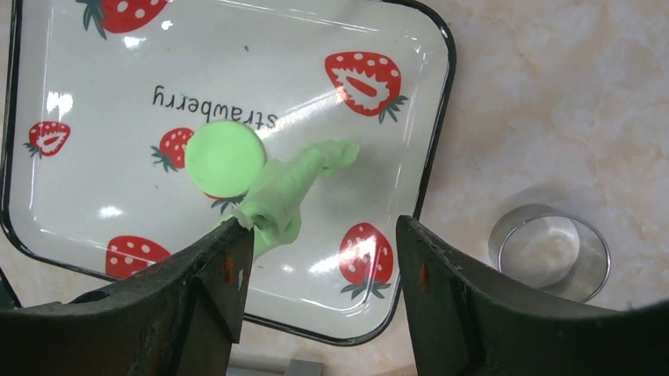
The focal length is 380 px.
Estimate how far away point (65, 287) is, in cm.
35.2
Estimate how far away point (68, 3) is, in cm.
31.3
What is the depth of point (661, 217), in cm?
27.3
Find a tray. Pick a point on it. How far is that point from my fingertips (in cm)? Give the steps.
Where the fingertips would meet: pixel (321, 224), depth ≈ 14.9 cm
Tray: pixel (92, 74), depth ≈ 31.8 cm
Forward = object depth − fingertip depth = 31.8 − 14.9 = 16.9 cm
Right of the fingertips ≈ -19.9 cm
Down from the fingertips ≈ -10.3 cm
Straight-line distance = √(forward² + right² + down²) = √(16.9² + (-19.9)² + (-10.3)²) = 28.1 cm
